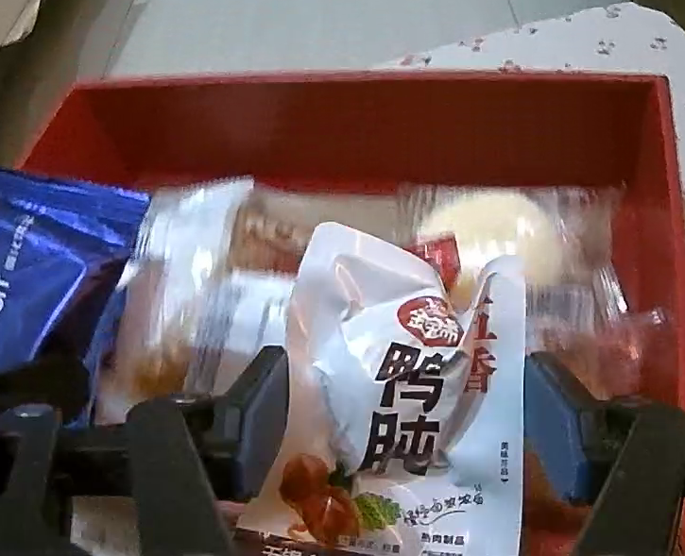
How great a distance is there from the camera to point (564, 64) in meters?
0.366

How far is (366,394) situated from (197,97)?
215mm

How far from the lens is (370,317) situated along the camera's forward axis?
0.147 meters

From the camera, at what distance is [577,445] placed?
0.100 metres

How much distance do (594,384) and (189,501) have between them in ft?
0.558

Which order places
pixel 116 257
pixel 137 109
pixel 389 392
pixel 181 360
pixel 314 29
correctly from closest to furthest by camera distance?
1. pixel 389 392
2. pixel 116 257
3. pixel 181 360
4. pixel 137 109
5. pixel 314 29

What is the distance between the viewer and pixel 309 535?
14.0 centimetres

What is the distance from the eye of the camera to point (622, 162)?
0.939 ft

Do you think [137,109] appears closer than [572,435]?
No

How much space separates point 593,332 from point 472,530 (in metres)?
0.107

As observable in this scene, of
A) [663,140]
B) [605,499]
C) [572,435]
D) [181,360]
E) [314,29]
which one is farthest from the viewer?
[314,29]

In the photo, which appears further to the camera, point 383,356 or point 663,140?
point 663,140

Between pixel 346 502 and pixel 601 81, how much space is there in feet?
0.649

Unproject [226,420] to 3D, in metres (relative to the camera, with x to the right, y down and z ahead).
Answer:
(-0.018, 0.022, 0.107)

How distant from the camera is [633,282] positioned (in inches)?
10.66

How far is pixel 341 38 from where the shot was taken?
0.907 metres

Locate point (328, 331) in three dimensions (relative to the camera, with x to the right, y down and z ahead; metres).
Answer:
(-0.003, 0.011, 0.149)

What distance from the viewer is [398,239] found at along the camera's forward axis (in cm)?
31.9

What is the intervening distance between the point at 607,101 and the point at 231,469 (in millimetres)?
228

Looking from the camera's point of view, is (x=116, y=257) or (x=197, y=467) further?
(x=116, y=257)

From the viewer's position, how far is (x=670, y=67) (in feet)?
1.156

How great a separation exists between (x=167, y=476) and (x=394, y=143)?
0.821ft

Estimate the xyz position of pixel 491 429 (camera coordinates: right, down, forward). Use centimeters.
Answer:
(3.1, 3.2, 14.4)
